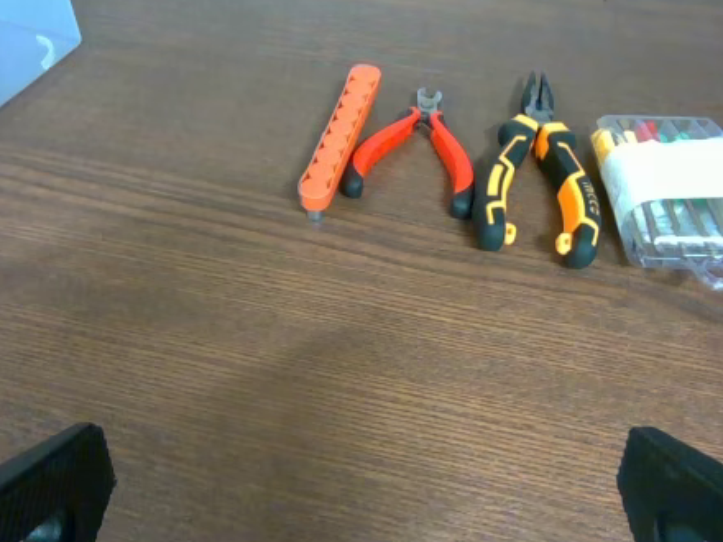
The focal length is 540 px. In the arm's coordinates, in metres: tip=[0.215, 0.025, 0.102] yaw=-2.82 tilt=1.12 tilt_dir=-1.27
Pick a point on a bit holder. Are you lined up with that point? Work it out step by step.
Bit holder: at (339, 137)
Spot straight below the gripper: below the image
Offset right in the image ≈ -0.009 m
Offset up in the image ≈ 0.210 m
Image right, in the arm's axes = (cos(yaw), sin(yaw)) = (cos(-2.82), sin(-2.82)) = (-0.949, -0.316)
Image up, in the arm's axes = (-sin(yaw), cos(yaw)) = (0.316, -0.949)
Move = offset right × image right + offset up × image up = -0.009 × (-0.949, -0.316) + 0.210 × (0.316, -0.949) = (0.075, -0.196) m
New position = tip + move = (0.215, 0.025) + (0.075, -0.196) = (0.290, -0.171) m
Distance to move = √(0.075² + (-0.196)²) = 0.210 m
Lined up (within 0.02 m)? 0.210 ≥ 0.02, so no
